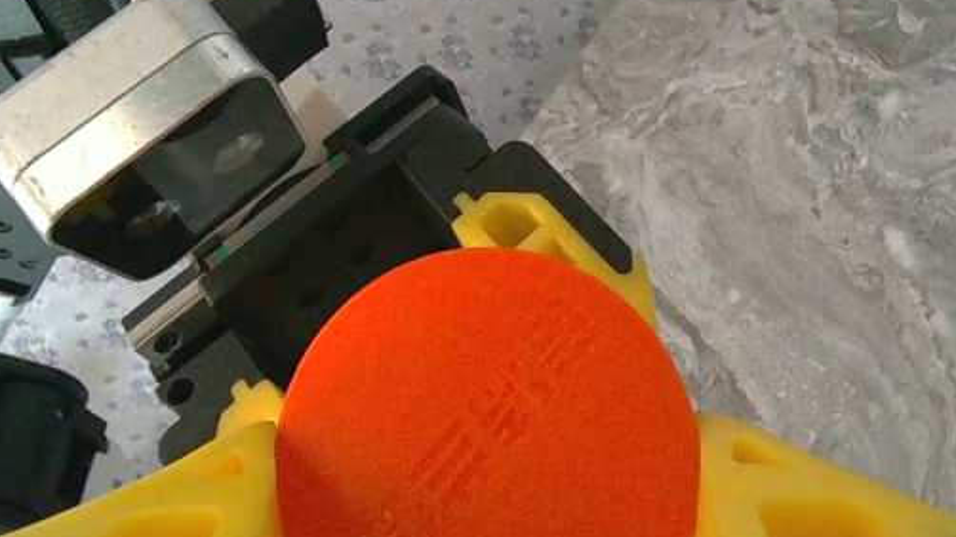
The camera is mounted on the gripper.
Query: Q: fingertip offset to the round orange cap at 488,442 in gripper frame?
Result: right by 0 millimeters / up by 15 millimeters / back by 11 millimeters
